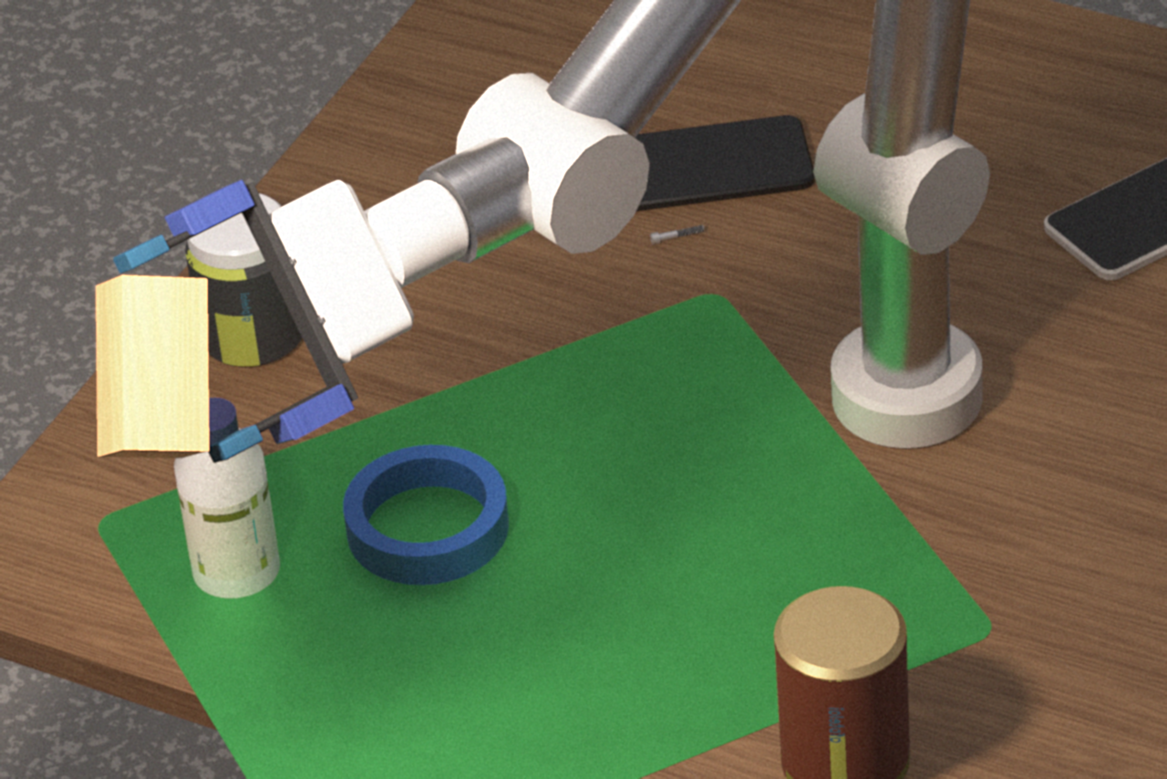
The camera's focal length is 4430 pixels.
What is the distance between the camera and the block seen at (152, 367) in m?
2.26m
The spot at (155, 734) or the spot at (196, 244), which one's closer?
the spot at (196, 244)
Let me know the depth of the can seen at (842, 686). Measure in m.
2.45m
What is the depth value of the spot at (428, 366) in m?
2.83m
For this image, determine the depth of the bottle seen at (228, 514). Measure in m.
2.64m
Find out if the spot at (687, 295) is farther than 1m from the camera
yes
